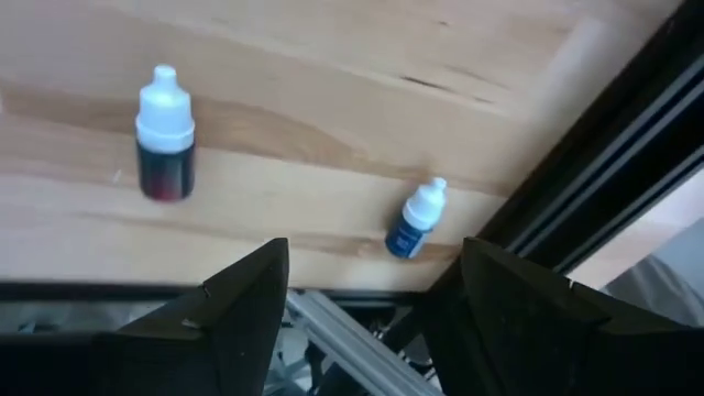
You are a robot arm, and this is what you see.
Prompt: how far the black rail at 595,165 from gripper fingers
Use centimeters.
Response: About 12.9 centimeters straight-line.

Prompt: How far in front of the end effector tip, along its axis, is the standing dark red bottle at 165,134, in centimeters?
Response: About 1.8 centimeters.

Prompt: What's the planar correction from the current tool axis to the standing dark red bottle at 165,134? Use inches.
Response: You'd move 2.8 inches to the left and 1.3 inches up.

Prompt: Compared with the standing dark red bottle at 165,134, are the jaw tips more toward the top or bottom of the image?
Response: The jaw tips are closer to the bottom edge than the standing dark red bottle at 165,134.

